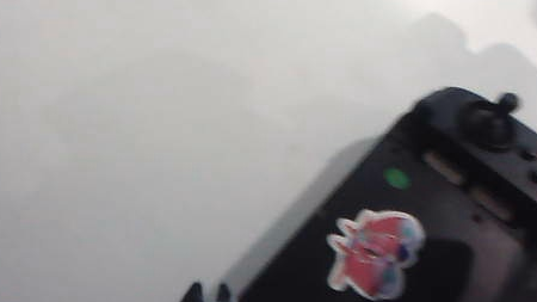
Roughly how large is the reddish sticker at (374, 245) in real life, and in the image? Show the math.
Physical span: about 3.8 cm
Edges: (373, 300), (376, 213)
Apparent span = sqrt((376 - 373)^2 + (300 - 213)^2) = 87 px
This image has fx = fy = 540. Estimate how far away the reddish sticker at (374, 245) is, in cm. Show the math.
Distance from the camera = focal length * physical span / apparent span = 540 * 3.8 / 87 = 23.6 cm
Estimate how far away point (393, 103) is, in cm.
32.2
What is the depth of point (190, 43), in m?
0.31
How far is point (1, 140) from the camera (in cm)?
24.4
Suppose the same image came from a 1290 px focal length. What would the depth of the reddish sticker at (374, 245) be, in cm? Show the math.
Distance from the camera = focal length * physical span / apparent span = 1290 * 3.8 / 87 = 56.3 cm
